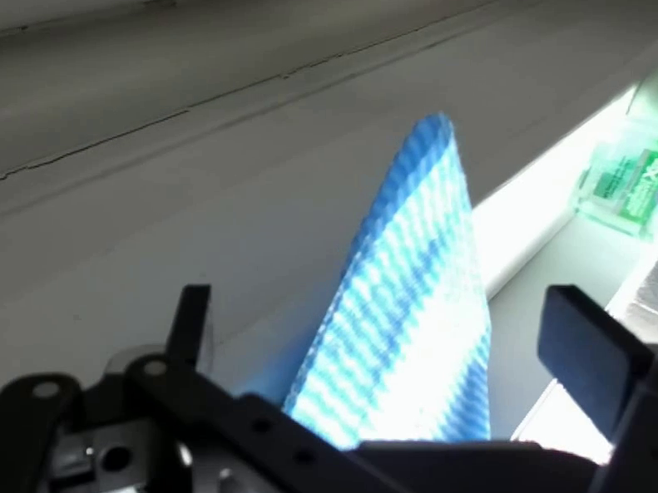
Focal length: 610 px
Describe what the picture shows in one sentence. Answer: A black robot gripper reaches towards a blue and white textured cloth standing on a pale, cracked surface, with a clear and green object in bright light at the right.
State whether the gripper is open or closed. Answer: It is open
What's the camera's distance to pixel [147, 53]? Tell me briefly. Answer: I'd estimate 34.4 centimetres.
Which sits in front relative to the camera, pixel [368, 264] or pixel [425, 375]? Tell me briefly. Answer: Looks like pixel [368, 264].
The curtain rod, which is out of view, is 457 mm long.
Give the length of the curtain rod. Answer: 457 mm
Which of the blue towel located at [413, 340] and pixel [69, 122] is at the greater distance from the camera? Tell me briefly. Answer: Pixel [69, 122].
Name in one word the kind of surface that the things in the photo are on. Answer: Windowsill
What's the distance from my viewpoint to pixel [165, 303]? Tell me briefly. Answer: It's about 22.6 centimetres away.
